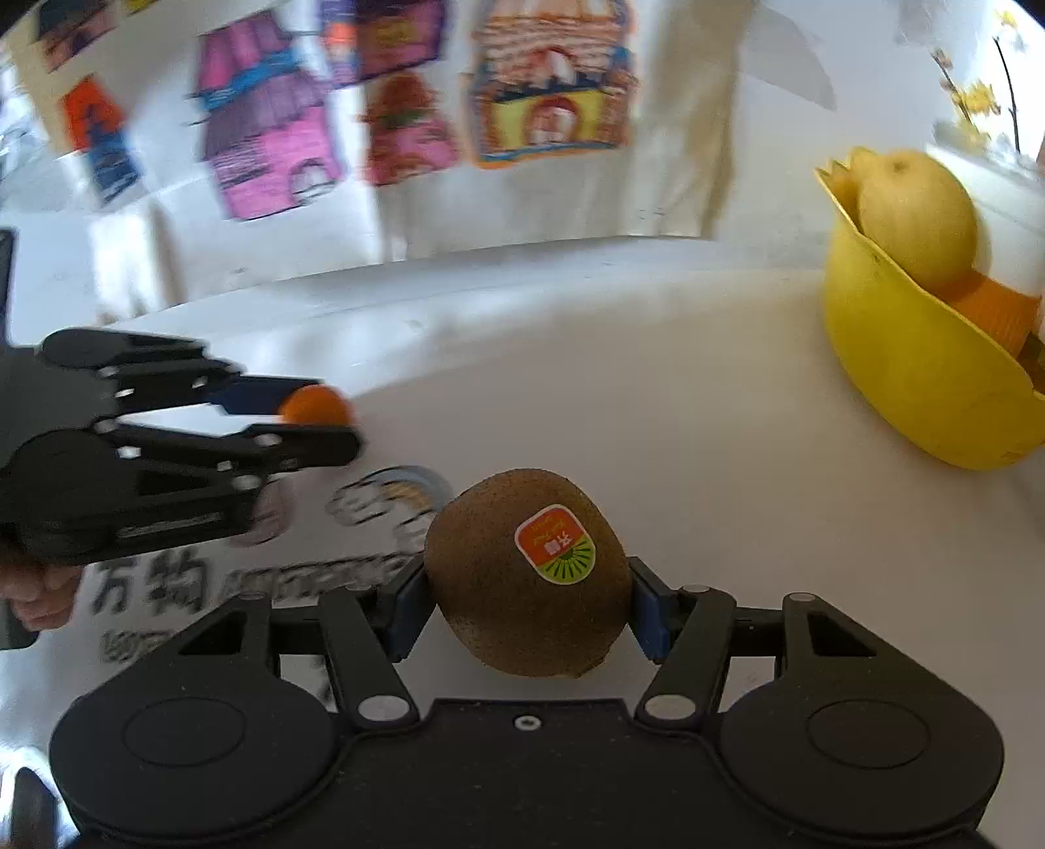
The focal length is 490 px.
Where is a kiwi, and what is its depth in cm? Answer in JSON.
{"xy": [528, 571], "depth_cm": 11.0}
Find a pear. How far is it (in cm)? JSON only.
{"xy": [915, 219], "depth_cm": 12.1}
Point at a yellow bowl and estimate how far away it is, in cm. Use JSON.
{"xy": [915, 384], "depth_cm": 16.9}
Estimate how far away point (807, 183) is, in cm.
23.8
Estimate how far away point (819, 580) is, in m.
0.171
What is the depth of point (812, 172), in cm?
23.1
